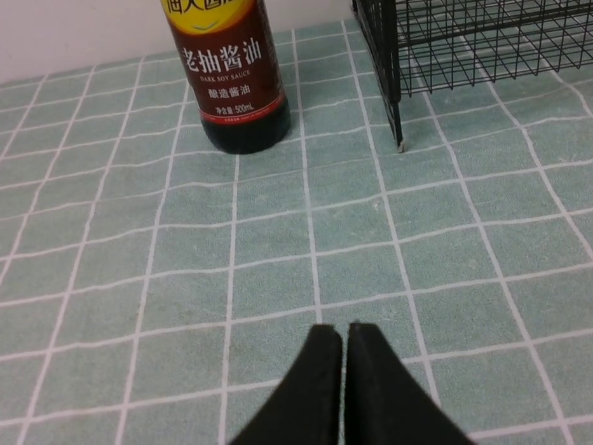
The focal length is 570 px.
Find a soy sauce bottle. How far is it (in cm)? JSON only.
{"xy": [236, 82], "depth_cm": 36.0}
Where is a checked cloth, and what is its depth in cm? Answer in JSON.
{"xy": [494, 274], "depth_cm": 29.9}
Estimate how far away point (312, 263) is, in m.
0.319
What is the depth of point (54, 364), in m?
0.288
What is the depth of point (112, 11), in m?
0.517
